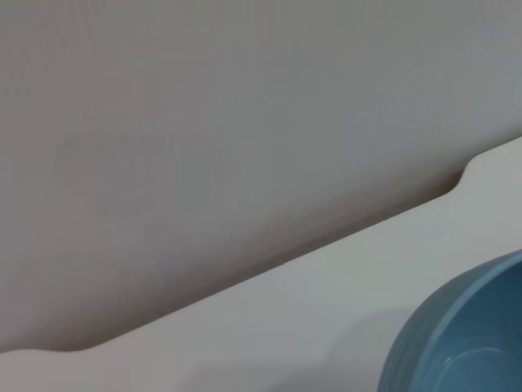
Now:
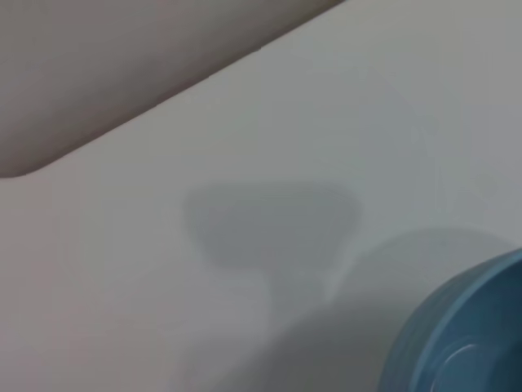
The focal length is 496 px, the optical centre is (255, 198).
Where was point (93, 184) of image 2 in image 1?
[148, 366]
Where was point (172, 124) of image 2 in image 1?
[231, 312]
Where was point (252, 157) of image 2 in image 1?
[308, 355]
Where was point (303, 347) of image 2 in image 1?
out of view
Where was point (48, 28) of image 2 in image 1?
[140, 218]
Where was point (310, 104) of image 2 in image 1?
[365, 307]
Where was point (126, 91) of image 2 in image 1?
[188, 275]
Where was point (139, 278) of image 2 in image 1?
out of view
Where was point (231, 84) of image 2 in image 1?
[289, 279]
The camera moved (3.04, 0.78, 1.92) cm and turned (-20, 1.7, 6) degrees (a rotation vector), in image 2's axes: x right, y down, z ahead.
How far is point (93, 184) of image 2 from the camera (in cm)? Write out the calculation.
In image 1: (148, 366)
Lens distortion: small
With the camera's turn undone = (148, 366) rotated by (20, -1.7, -6) degrees = (147, 198)
Disparity in x = 147 - 93 = 54 px
Pixels from centre = 147 - 255 = -108 px
Depth = (focal length * move right - pixels from centre * move ahead) / disparity = (496 * 3.04 - (-108) * 1.92) / 54 = (1507.84 - (-207.36)) / 54 = 1715.2 / 54 = 31.8 cm
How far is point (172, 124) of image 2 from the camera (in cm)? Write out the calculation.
In image 1: (231, 312)
Lens distortion: small
With the camera's turn undone = (231, 312) rotated by (20, -1.7, -6) degrees = (219, 140)
Disparity in x = 219 - 172 = 47 px
Pixels from centre = 219 - 255 = -36 px
Depth = (focal length * move right - pixels from centre * move ahead) / disparity = (496 * 3.04 - (-36) * 1.92) / 47 = (1507.84 - (-69.12)) / 47 = 1576.96 / 47 = 33.6 cm
